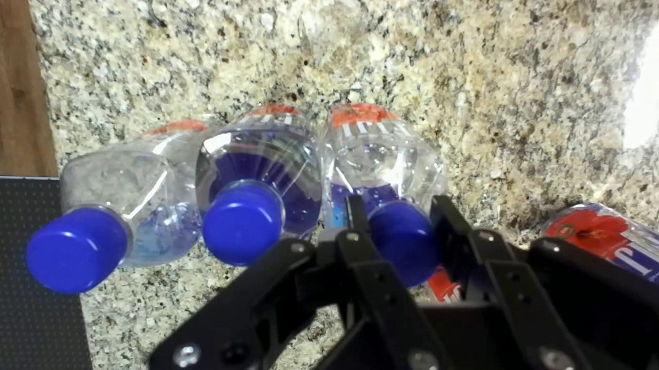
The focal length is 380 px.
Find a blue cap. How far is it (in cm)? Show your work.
Pixel: (76, 247)
Endpoints: (55, 219), (99, 283)
Span in the image = √((99 - 55)² + (283 - 219)²) = 78 px
Physical span ≈ 2.9 cm
Distance from the camera = focal length × physical span / span in the image = 380 × 2.9 / 78 = 14.1 cm
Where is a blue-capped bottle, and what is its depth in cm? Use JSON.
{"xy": [259, 173], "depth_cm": 16.4}
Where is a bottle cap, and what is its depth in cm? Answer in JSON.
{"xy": [401, 227], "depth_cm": 14.6}
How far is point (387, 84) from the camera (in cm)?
30.6
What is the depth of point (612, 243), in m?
0.28
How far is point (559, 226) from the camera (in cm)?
32.7
